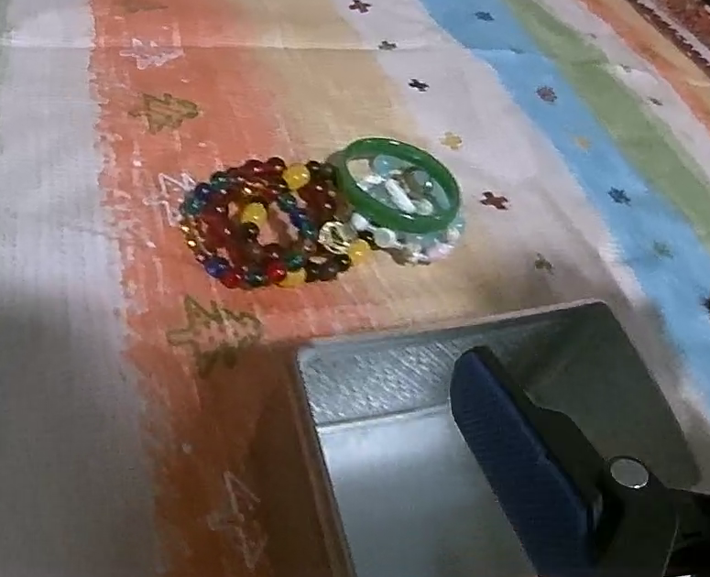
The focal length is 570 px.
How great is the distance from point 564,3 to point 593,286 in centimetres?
51.3

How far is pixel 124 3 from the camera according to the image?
1.205 ft

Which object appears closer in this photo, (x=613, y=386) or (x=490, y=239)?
(x=613, y=386)

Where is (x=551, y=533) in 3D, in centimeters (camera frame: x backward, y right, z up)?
(-7.8, 3.2, -3.8)

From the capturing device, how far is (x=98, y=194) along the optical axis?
0.258m

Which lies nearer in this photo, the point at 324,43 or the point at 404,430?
the point at 404,430

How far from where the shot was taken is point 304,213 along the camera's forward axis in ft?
0.893

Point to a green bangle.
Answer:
(400, 183)

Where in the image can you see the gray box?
(431, 473)

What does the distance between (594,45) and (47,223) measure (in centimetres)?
60.8

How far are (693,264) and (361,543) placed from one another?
326 millimetres

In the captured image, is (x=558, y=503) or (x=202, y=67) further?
(x=202, y=67)

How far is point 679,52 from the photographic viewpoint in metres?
0.717

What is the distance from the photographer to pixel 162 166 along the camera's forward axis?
28.3 centimetres

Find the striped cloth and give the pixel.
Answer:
(48,143)

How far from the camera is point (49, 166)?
0.258m

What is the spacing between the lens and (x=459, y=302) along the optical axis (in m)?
0.292

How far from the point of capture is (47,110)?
27.9 centimetres

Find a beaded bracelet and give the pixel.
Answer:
(267, 223)

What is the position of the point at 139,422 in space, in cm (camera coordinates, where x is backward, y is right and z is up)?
(-20.2, -8.0, -5.4)

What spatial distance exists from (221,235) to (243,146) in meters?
0.073
